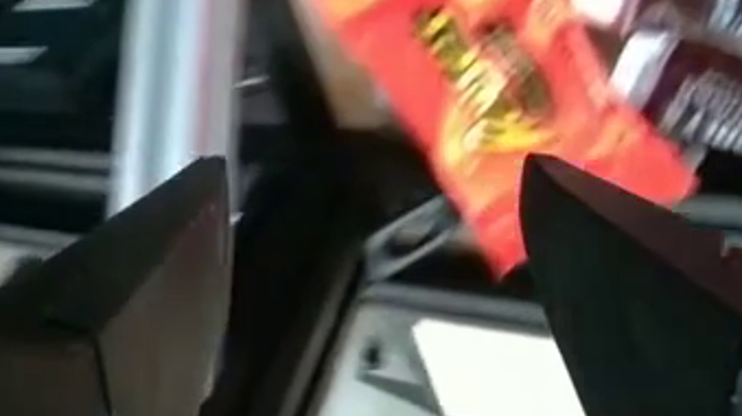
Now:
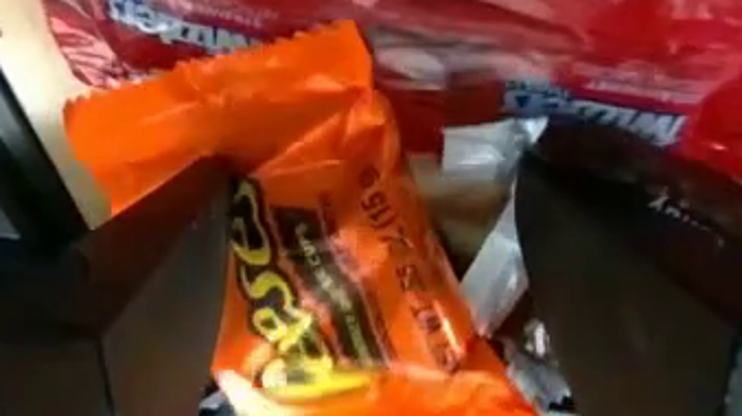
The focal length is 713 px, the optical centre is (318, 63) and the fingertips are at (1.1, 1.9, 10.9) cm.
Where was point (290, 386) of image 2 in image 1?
[486, 136]
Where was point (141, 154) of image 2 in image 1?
[373, 1]
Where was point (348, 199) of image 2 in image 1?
[521, 6]
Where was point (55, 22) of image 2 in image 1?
out of view
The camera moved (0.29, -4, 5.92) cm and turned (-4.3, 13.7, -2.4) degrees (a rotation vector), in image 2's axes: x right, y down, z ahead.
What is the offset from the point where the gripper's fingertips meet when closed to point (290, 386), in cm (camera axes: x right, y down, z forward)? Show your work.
Match in image 1: (486, 136)
Lens distortion: small
Without the rotation = (486, 136) rotated by (4.3, -13.7, 2.4) degrees = (310, 84)
Shift in y = 84 − 386 = -302 px
Pixels from centre = 84 − 63 = 21 px
Depth = (focal length × move down − pixels from centre × move ahead) ÷ shift = (713 × (-4) − 21 × 5.92) ÷ (-302) = (-2852 − 124.32) ÷ (-302) = -2976.32 ÷ (-302) = 9.9 cm
Right of the camera = (x − centre x) × depth ÷ focal length = (290 − 318) × 9.9 ÷ 713 = -0.4 cm
Down from the camera = (y − centre y) × depth ÷ focal length = (386 − 63) × 9.9 ÷ 713 = 4.5 cm
Offset = (right, down, depth) − fingertips = (-0.4, 4.5, 9.9) − (1.1, 1.9, 10.9) = (-1.5, 2.6, -1.0) cm
Between the fingers? no
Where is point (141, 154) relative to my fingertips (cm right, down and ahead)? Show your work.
Match in image 1: (373, 1)
Lens distortion: small
Without the rotation = (373, 1) rotated by (4.3, -13.7, 2.4) degrees = (205, -56)
Shift in y = -56 − 154 = -210 px
Pixels from centre = -56 − 63 = -119 px
Depth = (focal length × move down − pixels from centre × move ahead) ÷ shift = (713 × (-4) − (-119) × 5.92) ÷ (-210) = (-2852 − (-704.48)) ÷ (-210) = -2147.52 ÷ (-210) = 10.2 cm
Right of the camera = (x − centre x) × depth ÷ focal length = (141 − 318) × 10.2 ÷ 713 = -2.5 cm
Down from the camera = (y − centre y) × depth ÷ focal length = (154 − 63) × 10.2 ÷ 713 = 1.3 cm
Offset = (right, down, depth) − fingertips = (-2.5, 1.3, 10.2) − (1.1, 1.9, 10.9) = (-3.6, -0.6, -0.7) cm
Between the fingers? maybe
